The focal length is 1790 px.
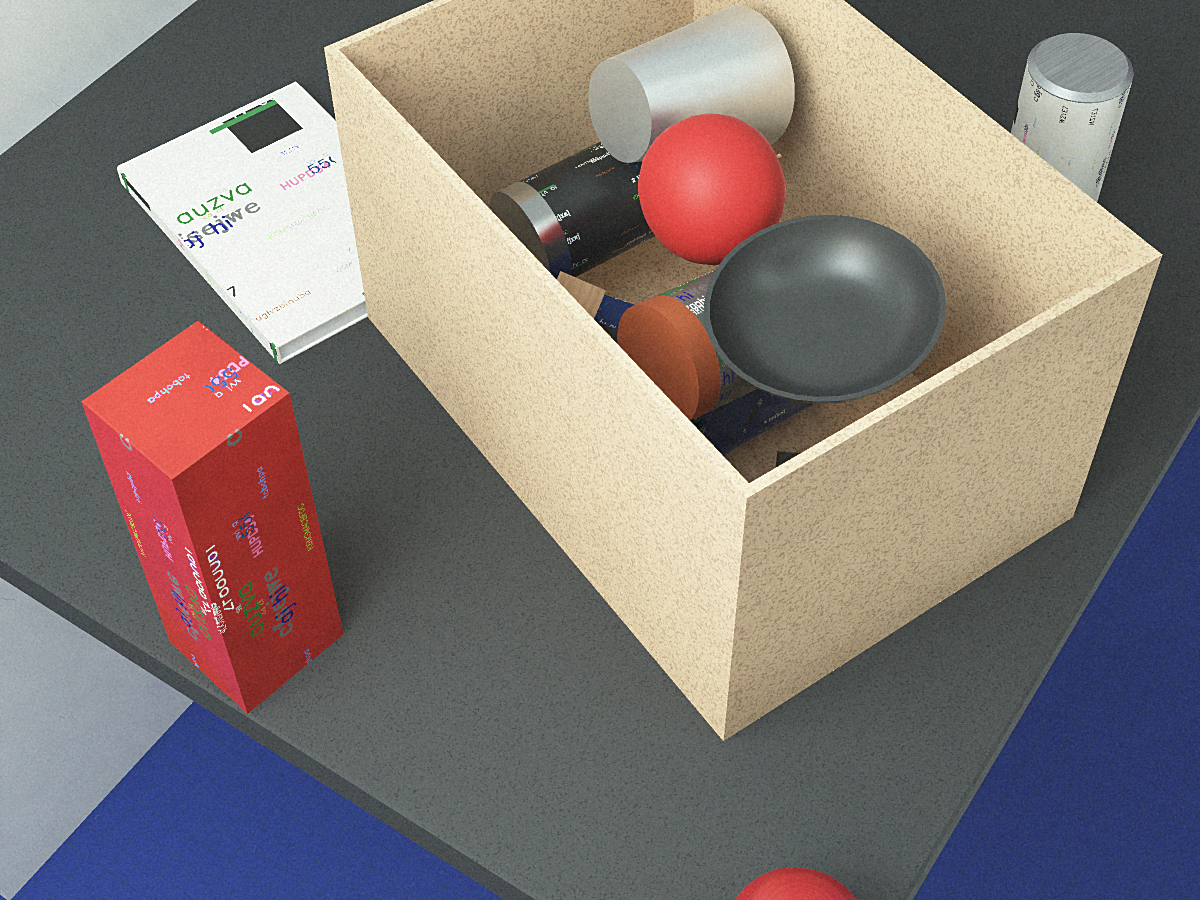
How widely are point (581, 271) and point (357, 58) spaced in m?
0.183

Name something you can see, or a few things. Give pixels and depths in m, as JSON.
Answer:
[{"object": "box", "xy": [219, 511], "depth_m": 0.852}, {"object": "can", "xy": [1073, 105], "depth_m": 1.110}]

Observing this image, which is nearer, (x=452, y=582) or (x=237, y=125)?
(x=452, y=582)

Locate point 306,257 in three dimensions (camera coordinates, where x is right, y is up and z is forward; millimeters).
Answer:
(-193, 126, 1172)

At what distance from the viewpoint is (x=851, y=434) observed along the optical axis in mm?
815

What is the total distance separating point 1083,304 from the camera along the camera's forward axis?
2.846ft

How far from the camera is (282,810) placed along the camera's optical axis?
183.5cm

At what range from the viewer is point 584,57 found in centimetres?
110.9

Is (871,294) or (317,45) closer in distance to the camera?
(871,294)

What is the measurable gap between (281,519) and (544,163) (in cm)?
36.0

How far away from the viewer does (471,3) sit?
1.022 metres

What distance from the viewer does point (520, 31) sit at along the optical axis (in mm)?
1060

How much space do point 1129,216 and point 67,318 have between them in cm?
71.1

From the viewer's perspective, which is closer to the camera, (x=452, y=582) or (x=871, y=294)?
(x=871, y=294)

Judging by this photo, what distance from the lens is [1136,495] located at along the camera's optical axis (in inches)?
41.96

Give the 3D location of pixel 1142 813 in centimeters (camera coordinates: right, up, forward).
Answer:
(55.5, -37.2, 182.6)

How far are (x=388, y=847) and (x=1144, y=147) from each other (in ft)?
3.349

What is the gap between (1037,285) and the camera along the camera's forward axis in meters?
0.971
